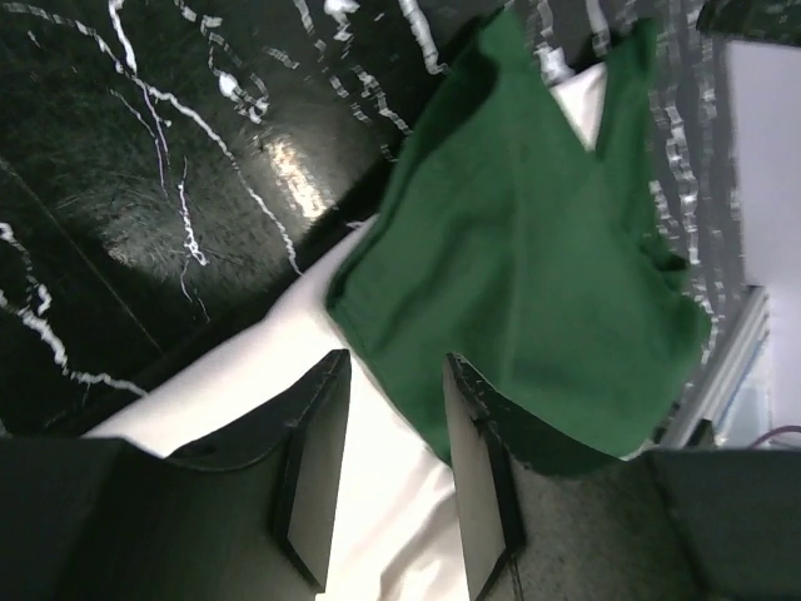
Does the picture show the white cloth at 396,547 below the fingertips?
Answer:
yes
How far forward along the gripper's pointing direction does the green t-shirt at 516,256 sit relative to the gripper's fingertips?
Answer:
3 in
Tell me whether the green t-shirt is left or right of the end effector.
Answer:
right
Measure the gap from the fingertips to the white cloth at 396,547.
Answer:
5 in
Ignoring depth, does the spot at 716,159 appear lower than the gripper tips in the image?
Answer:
no
